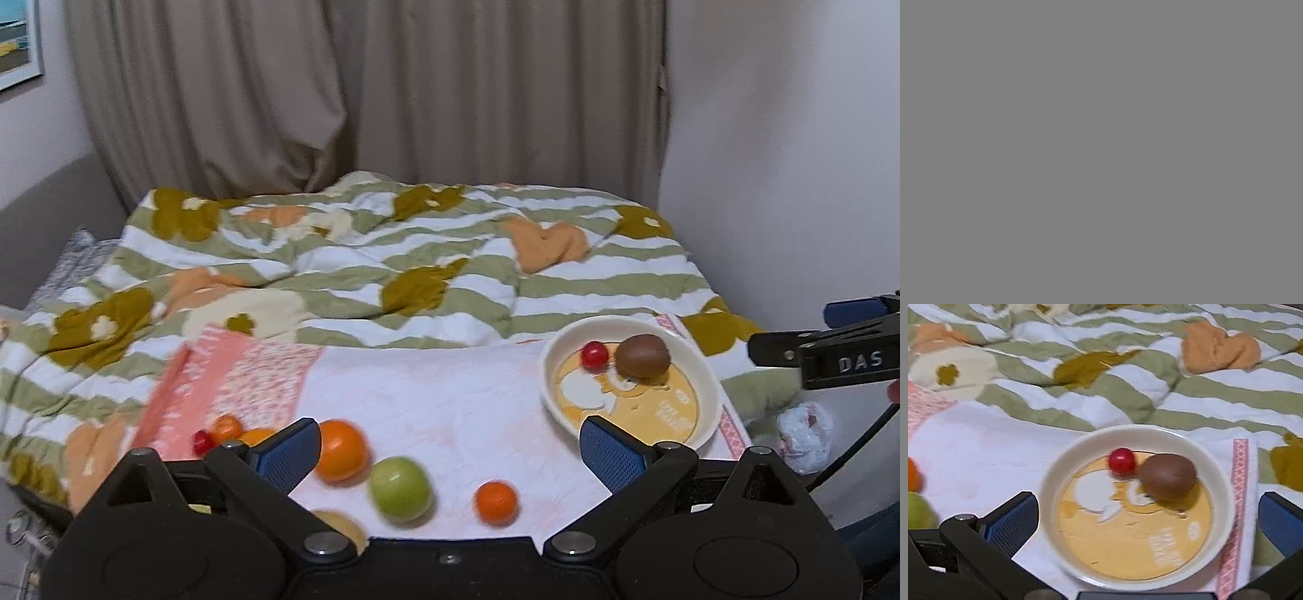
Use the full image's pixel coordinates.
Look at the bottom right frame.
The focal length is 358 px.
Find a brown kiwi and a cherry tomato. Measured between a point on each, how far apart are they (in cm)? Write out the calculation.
Brown kiwi: pixel (1170, 476), depth: about 35.2 cm
Cherry tomato: pixel (1121, 460), depth: about 38.6 cm
Offset across the image: about 5.2 cm
Depth offset = 38.6 - 35.2 = 3.4 cm
Total distance = sqrt(offset across the image^2 + depth offset^2) = sqrt(5.2^2 + 3.4^2) = 6.2 cm
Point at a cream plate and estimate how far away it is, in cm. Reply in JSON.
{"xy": [1217, 474], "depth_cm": 36.7}
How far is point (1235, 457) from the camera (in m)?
0.43
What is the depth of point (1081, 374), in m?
0.83
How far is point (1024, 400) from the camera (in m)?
0.80
